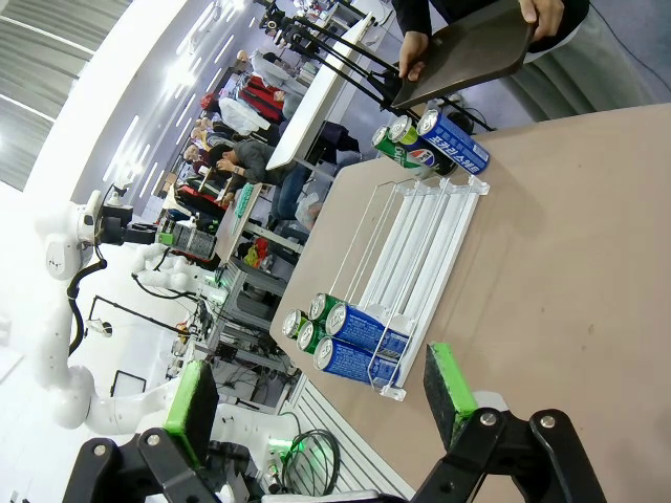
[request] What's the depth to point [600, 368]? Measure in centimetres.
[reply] About 32.2 cm from the camera.
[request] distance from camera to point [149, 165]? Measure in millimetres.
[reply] It's roughly 4147 mm from the lens.
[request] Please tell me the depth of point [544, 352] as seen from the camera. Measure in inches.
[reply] About 15.5 in.
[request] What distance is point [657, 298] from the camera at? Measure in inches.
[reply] Approximately 11.4 in.
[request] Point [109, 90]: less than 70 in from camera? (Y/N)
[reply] N.
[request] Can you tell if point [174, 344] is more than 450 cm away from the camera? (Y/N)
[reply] N.
